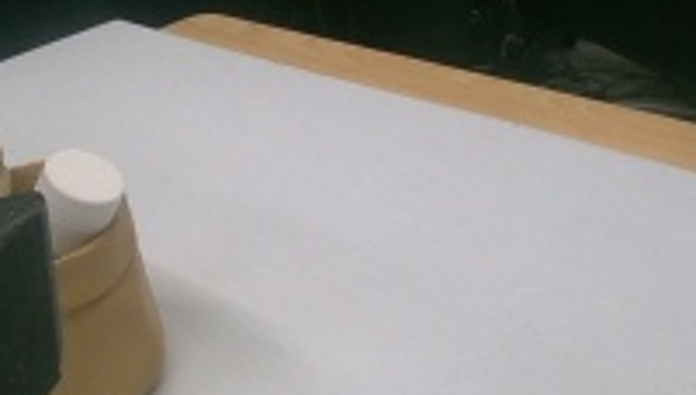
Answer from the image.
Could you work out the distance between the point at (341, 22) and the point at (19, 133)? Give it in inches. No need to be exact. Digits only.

48

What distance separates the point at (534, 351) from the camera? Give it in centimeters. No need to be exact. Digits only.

30

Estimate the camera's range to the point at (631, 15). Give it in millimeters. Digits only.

1896

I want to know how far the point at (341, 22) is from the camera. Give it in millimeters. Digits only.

1651

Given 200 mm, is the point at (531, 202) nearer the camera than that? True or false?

false

